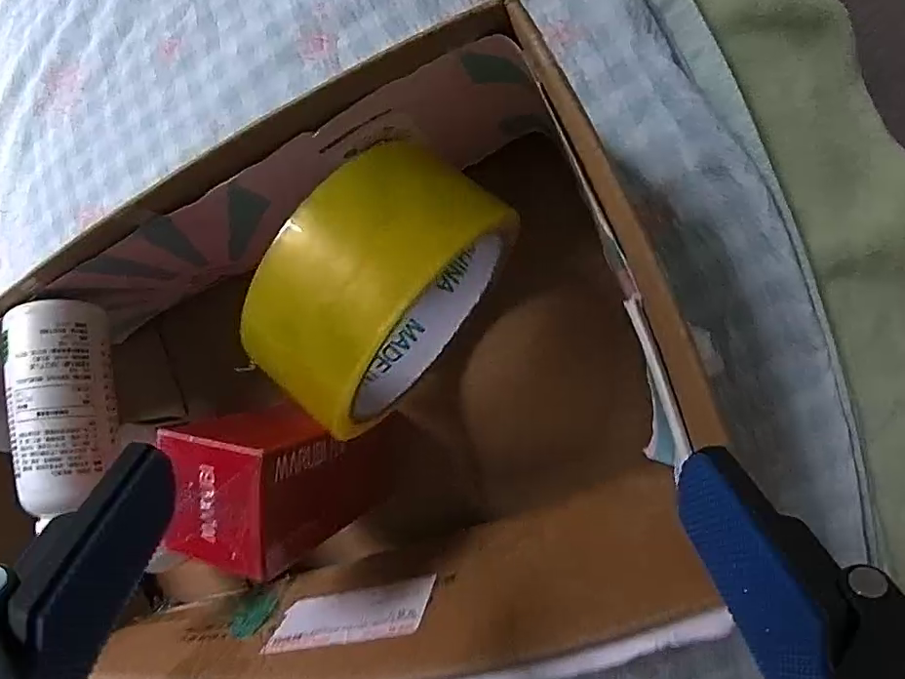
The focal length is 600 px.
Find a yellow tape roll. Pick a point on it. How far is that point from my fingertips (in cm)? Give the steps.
Where the fingertips would meet: at (428, 448), depth ≈ 12.9 cm
Yellow tape roll: at (373, 278), depth ≈ 15.7 cm
Ahead = object depth − fingertip depth = 15.7 − 12.9 = 2.8 cm
Right of the fingertips ≈ -1.4 cm
Down from the fingertips ≈ -3.8 cm
Total distance = √(ahead² + right² + down²) = √(2.8² + (-1.4)² + (-3.8)²) = 4.9 cm
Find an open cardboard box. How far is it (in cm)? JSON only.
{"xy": [624, 242], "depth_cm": 13.3}
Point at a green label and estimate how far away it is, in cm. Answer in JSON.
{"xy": [253, 611], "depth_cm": 22.3}
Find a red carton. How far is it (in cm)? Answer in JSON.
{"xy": [244, 493], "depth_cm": 15.8}
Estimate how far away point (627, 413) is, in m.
0.21
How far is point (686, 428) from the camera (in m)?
0.14
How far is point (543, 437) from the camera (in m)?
0.23
